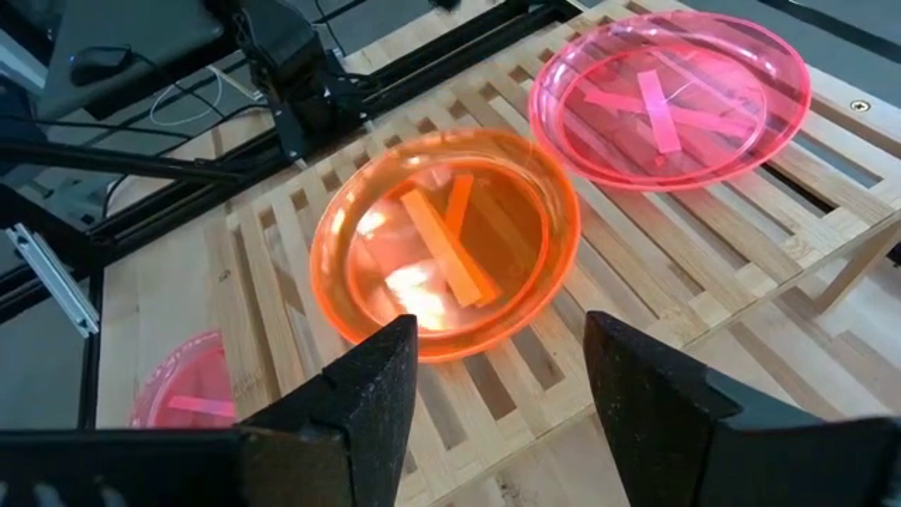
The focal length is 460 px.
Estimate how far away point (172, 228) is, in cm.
62.8
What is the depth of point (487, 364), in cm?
23.1
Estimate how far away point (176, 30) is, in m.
0.82
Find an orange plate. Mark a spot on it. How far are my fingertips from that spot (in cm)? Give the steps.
Where the fingertips would meet: pixel (504, 330), depth ≈ 10.9 cm
Orange plate: pixel (445, 241), depth ≈ 27.4 cm
Ahead = object depth − fingertip depth = 27.4 − 10.9 = 16.5 cm
Right of the fingertips ≈ -1.9 cm
Down from the fingertips ≈ -2.5 cm
Distance = √(ahead² + right² + down²) = √(16.5² + (-1.9)² + (-2.5)²) = 16.8 cm
